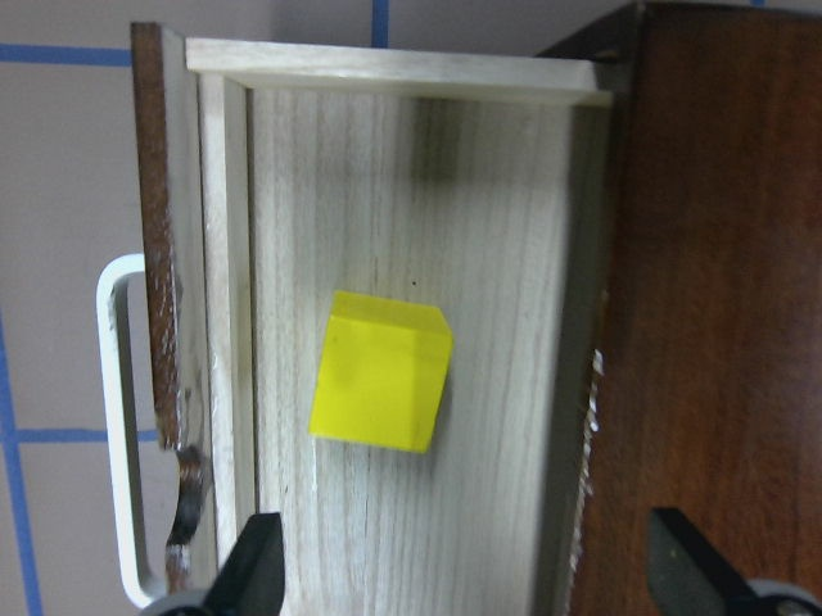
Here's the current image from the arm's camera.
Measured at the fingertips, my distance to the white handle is 18.8 centimeters.
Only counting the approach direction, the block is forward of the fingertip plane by 7.2 centimeters.
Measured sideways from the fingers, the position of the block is 2.3 centimeters left.
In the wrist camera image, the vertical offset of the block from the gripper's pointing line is 3.4 centimeters up.
